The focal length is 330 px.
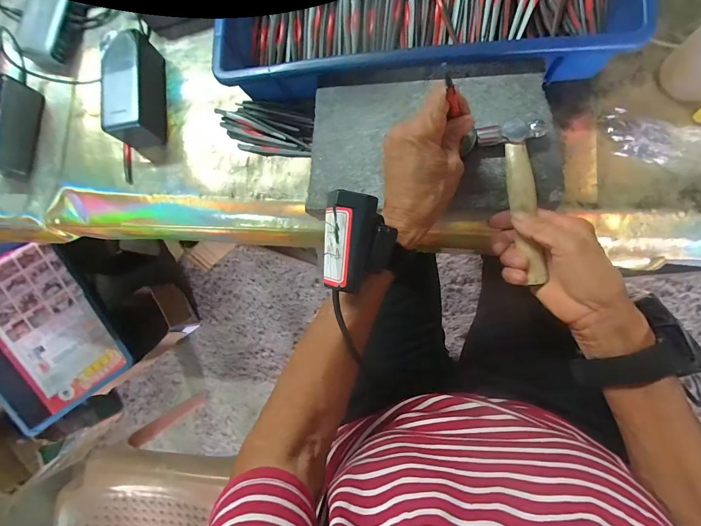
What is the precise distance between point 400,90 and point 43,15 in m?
0.510

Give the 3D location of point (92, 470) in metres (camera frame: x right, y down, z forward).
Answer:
(-0.417, 0.334, 0.536)

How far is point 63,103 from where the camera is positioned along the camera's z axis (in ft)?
1.587

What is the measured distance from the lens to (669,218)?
1.142 ft

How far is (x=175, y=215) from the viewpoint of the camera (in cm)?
44.0

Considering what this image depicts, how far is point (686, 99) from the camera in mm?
344

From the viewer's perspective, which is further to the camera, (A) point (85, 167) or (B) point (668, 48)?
(A) point (85, 167)

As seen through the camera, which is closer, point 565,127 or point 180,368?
point 565,127

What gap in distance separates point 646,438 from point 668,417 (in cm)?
2.3

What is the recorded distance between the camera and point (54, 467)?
0.839m

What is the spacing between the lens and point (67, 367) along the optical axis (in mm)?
823

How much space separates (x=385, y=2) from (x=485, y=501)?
464mm

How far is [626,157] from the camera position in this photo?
0.357 meters

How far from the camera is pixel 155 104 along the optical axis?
0.426 m

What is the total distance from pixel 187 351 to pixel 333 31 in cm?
91.5

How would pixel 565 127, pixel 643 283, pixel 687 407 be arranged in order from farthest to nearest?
pixel 643 283, pixel 565 127, pixel 687 407

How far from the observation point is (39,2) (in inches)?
18.22

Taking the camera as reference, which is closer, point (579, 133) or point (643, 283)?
point (579, 133)

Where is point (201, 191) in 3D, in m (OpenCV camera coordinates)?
(-0.191, -0.092, 0.427)

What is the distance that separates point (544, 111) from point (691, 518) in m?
0.339

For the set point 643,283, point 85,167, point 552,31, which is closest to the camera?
point 552,31

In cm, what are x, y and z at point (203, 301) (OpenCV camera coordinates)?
(-43.8, 11.5, 99.0)

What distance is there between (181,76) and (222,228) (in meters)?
0.215
